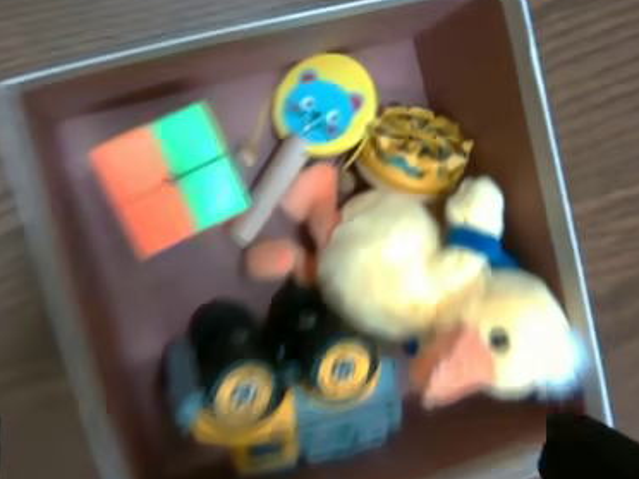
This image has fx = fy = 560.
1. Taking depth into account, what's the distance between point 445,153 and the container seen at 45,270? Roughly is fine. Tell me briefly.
Measured point to point, point 445,153 and the container seen at 45,270 are 17 centimetres apart.
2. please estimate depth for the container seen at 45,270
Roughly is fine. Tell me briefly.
From where the picture was taken, the container seen at 45,270 is about 18 centimetres away.
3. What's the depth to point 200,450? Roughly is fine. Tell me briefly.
Seen from the camera, point 200,450 lies at a depth of 29 centimetres.
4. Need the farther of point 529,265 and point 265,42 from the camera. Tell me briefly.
Ranking point 529,265 and point 265,42 by depth, the farther comes out as point 529,265.
